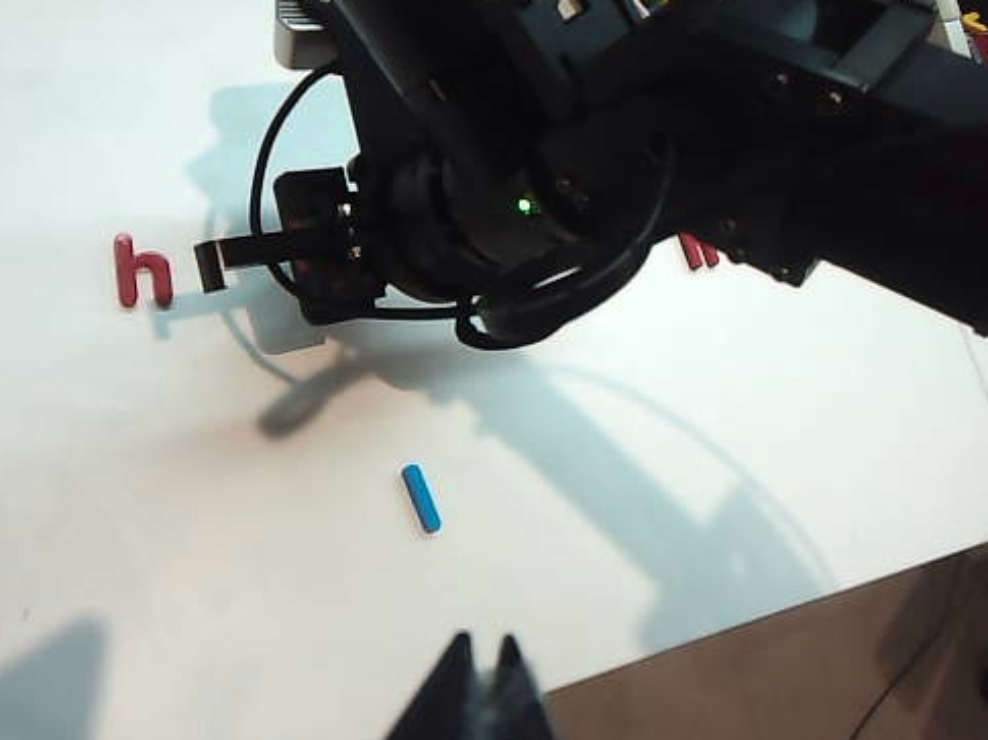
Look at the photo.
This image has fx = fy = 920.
Distance from the fingertips to the blue bar: 33.4 centimeters.
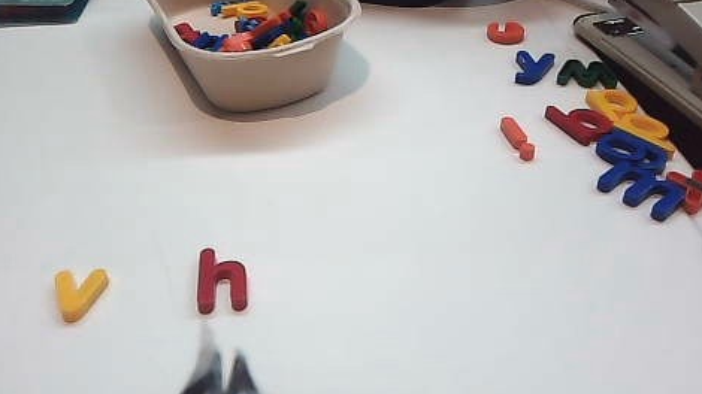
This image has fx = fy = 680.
Distance from the fingertips to the stapler at 665,29: 37.1 centimeters.
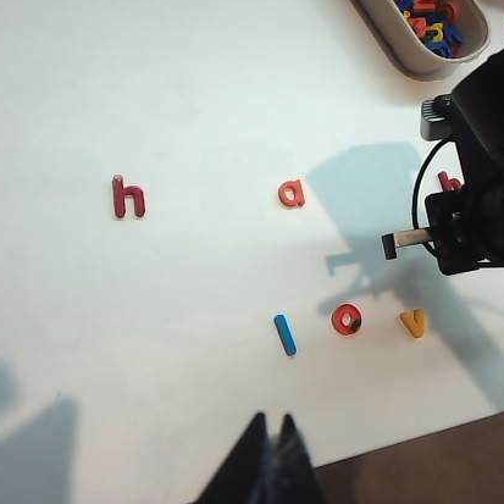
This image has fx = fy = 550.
Distance from the fingertips to the blue bar: 33.2 centimeters.
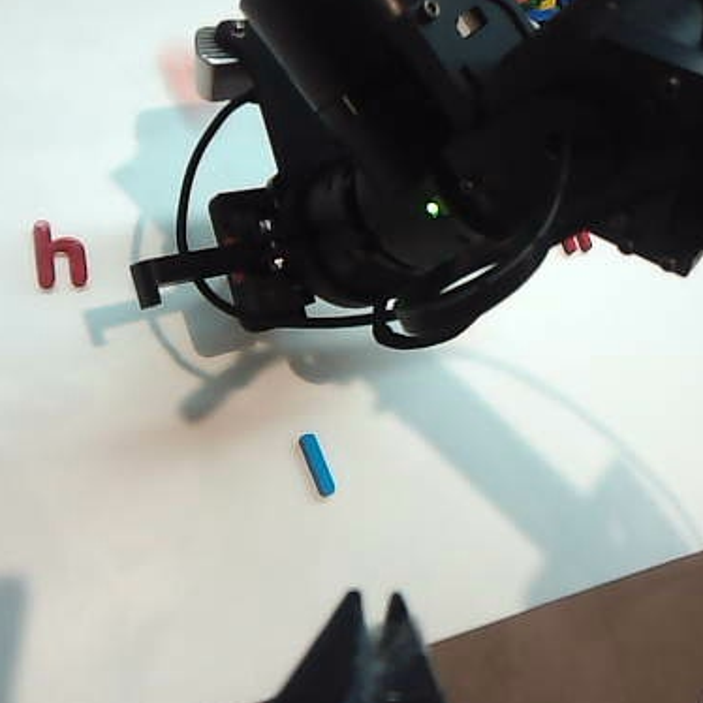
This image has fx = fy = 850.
Distance from the fingertips to the blue bar: 33.4 centimeters.
